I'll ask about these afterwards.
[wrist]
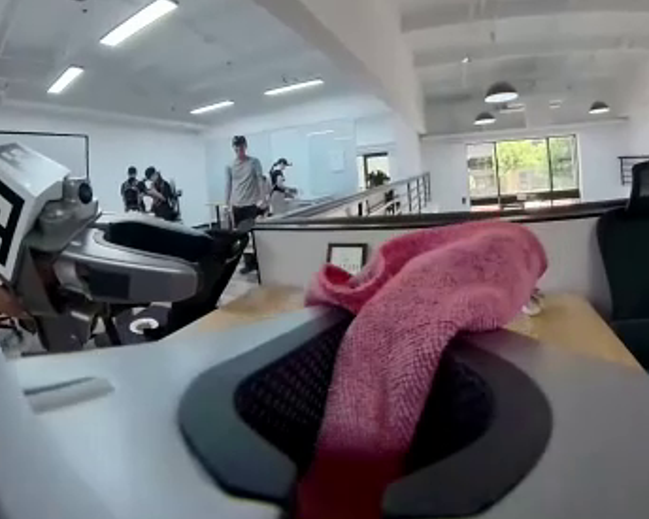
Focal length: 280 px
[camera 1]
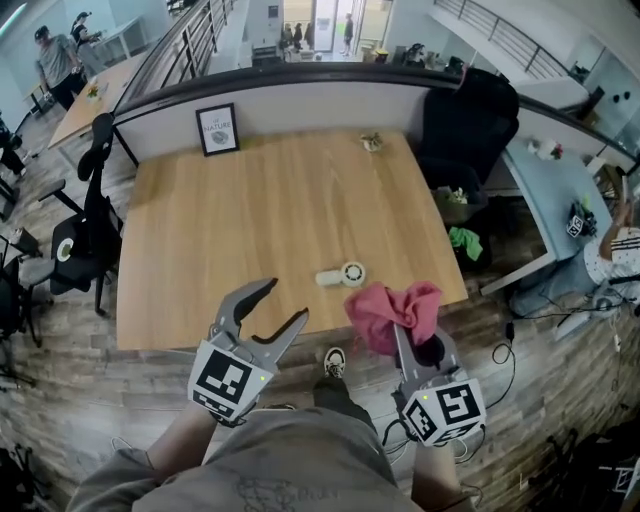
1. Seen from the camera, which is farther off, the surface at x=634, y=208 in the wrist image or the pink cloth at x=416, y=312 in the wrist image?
The surface at x=634, y=208 in the wrist image
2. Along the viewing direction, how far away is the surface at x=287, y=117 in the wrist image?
5.41 m
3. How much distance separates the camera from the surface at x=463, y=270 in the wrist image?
0.09 m
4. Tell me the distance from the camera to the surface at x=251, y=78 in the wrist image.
5.16 m
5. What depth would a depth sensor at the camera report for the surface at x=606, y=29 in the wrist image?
2.35 m
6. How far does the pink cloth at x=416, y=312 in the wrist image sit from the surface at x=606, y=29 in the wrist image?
6.55 m
